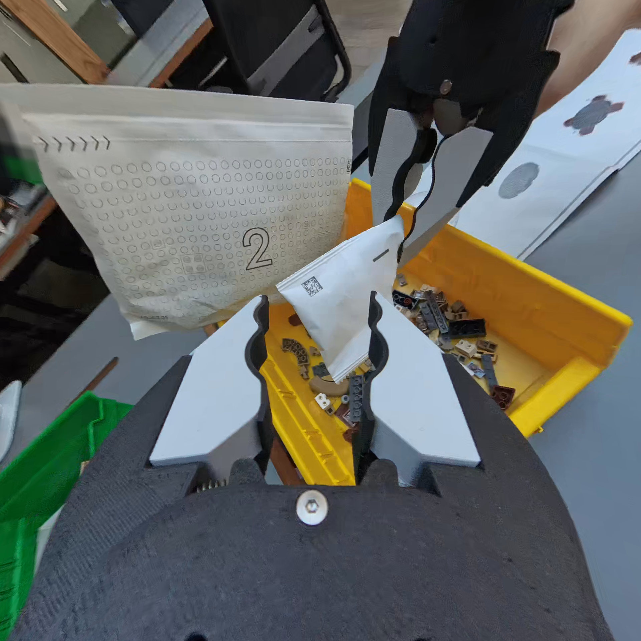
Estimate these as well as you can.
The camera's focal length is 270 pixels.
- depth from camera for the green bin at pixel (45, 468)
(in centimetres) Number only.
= 27.3
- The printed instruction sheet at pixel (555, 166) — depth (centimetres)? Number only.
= 28.9
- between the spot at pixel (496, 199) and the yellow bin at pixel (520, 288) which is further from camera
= spot at pixel (496, 199)
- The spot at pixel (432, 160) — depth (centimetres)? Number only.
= 16.9
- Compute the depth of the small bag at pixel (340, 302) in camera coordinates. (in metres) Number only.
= 0.187
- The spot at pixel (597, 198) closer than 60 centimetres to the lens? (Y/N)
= Y
